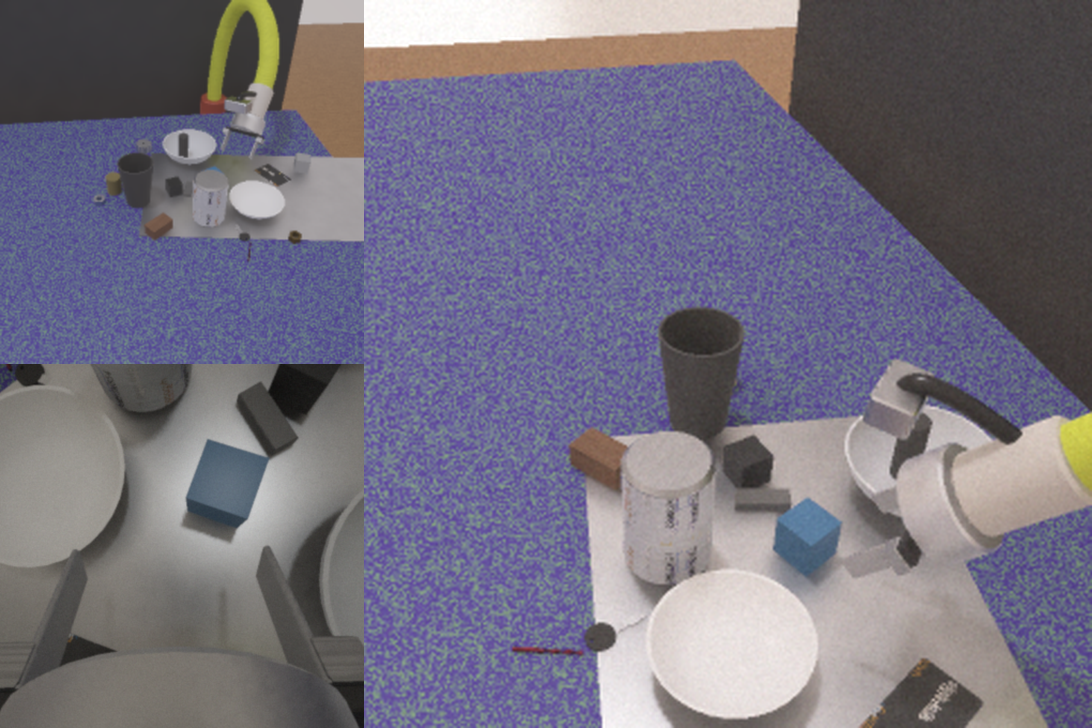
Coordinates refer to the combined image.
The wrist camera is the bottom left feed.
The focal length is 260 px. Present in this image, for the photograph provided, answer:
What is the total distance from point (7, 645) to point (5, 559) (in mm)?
118

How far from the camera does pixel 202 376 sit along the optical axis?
20.3 centimetres

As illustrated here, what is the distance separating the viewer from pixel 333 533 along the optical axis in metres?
0.147

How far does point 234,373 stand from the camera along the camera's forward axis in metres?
0.203

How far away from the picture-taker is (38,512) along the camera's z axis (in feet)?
0.646

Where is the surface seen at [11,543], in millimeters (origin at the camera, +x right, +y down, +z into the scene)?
(-122, -2, 182)

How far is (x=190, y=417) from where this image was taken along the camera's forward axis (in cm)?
20.1

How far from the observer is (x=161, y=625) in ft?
0.624

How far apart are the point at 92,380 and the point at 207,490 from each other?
14.4 centimetres

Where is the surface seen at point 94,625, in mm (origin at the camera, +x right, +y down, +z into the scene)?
(-65, 59, 192)

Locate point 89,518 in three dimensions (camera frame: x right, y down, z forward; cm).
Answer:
(-6.9, -2.0, 19.0)

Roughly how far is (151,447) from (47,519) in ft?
0.319

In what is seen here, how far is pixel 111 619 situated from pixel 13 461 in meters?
0.145

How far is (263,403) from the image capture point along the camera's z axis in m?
0.189

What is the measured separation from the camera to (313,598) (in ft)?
0.614

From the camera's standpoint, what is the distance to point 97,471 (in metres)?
0.196
